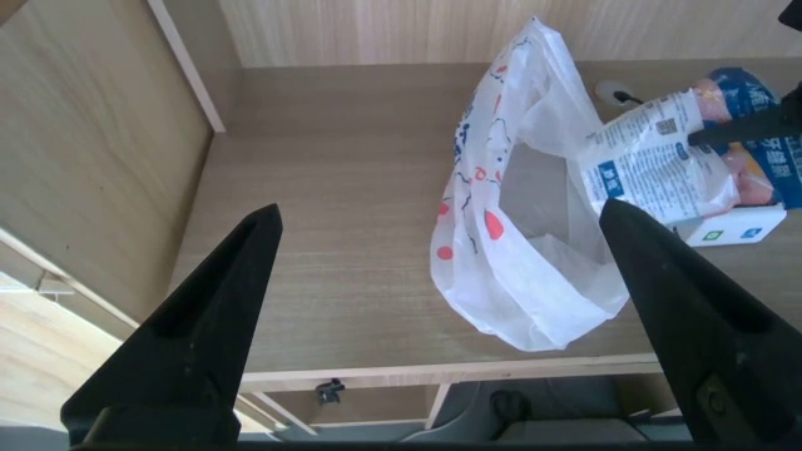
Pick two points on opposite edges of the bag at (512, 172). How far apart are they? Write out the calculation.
Actual size ≈ 29.5 cm
Opposite edges: (495, 60), (539, 350)
Apparent size = sqrt((539 - 495)^2 + (350 - 60)^2) = 293 px
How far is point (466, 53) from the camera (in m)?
0.608
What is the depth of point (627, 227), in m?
0.108
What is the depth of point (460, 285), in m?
0.373
